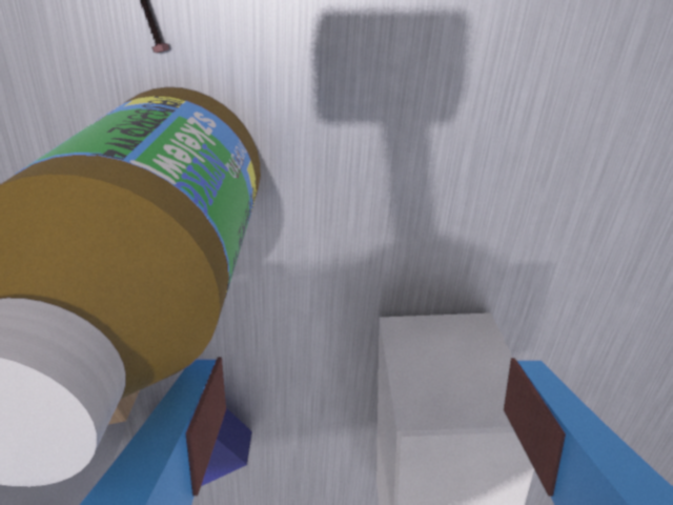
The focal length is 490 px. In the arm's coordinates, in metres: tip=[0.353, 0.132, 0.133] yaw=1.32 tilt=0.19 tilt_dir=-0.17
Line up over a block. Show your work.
Block: at (446, 413)
Spot straight below the gripper: (353, 258)
Gap right in the picture: about 0.030 m
Gap up in the picture: about -0.028 m
Picture right, in the arm's axes = (cos(yaw), sin(yaw)) = (cos(1.32), sin(1.32)) = (0.248, 0.969)
Picture up, in the arm's axes = (-sin(yaw), cos(yaw)) = (-0.969, 0.248)
Move = gap right * picture right + gap up * picture up = 0.030 * (0.248, 0.969) + (-0.028) * (-0.969, 0.248) = (0.035, 0.022) m
Target = tip + move = (0.353, 0.132) + (0.035, 0.022) = (0.388, 0.154) m
Length of the move = sqrt(0.035^2 + 0.022^2) = 0.041 m
Already lined up (within 0.02 m)? 0.041 >= 0.02, so no
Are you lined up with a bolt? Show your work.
Bolt: at (153, 28)
Spot straight below the gripper: (353, 258)
Gap right in the picture: about -0.064 m
Gap up in the picture: about 0.084 m
Picture right, in the arm's axes = (cos(yaw), sin(yaw)) = (cos(1.32), sin(1.32)) = (0.248, 0.969)
Picture up, in the arm's axes = (-sin(yaw), cos(yaw)) = (-0.969, 0.248)
Move = gap right * picture right + gap up * picture up = -0.064 * (0.248, 0.969) + 0.084 * (-0.969, 0.248) = (-0.097, -0.041) m
Target = tip + move = (0.353, 0.132) + (-0.097, -0.041) = (0.256, 0.091) m
Length of the move = sqrt((-0.097)^2 + (-0.041)^2) = 0.105 m
Lined up (within 0.02 m)? 0.105 >= 0.02, so no
